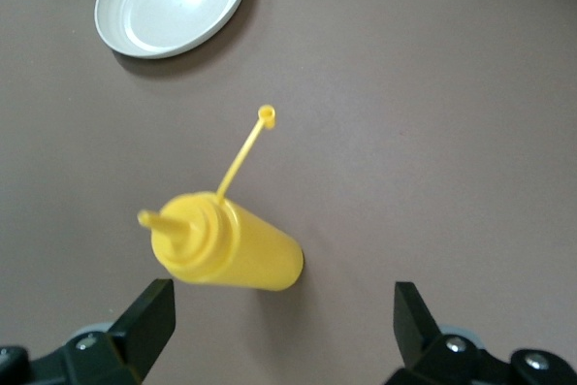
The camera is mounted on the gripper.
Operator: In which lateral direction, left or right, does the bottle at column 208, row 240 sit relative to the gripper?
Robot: left
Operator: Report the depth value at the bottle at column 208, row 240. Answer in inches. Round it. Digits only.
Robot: 7
